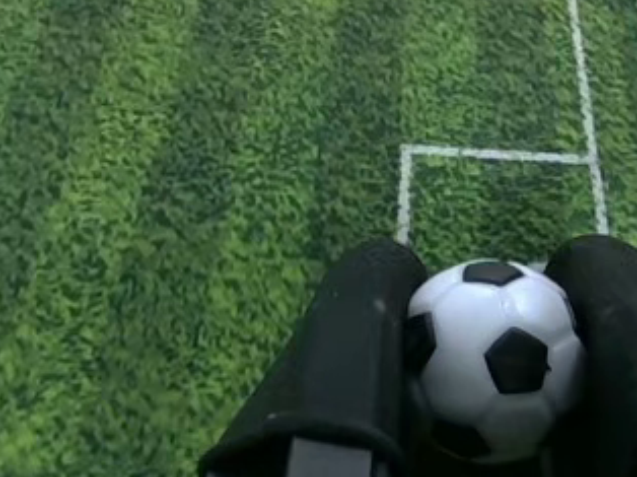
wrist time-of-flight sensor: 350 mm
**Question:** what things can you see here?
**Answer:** a black and white soccer ball, two black gripper fingers, and a green grass-patterned surface with white lines.

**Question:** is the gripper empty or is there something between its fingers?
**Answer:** it's not empty, there's a ball between its fingers.

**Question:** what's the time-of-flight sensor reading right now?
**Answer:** 350 mm

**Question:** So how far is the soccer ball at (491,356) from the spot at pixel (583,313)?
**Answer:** about 11mm

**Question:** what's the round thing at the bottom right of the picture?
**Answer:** it's a small soccer ball with black and white patches.

